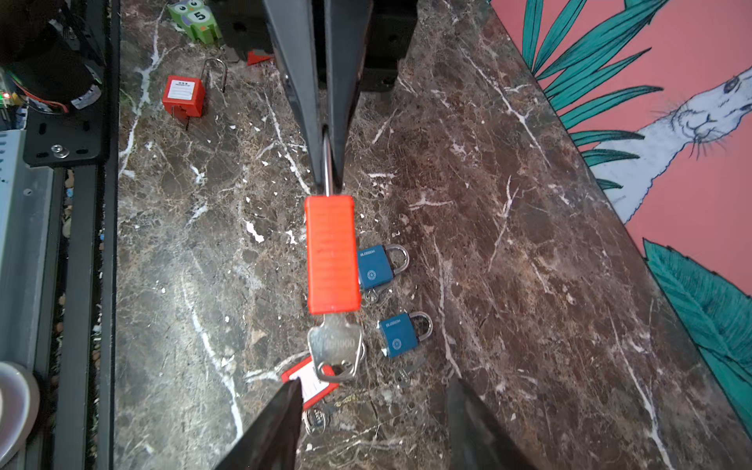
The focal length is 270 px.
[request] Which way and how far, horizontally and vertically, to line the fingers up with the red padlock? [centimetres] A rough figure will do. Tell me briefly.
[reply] Correction is 1 cm left and 4 cm up.
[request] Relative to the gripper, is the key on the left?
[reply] yes
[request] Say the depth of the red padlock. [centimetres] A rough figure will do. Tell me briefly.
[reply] The camera is 11 cm from the red padlock.
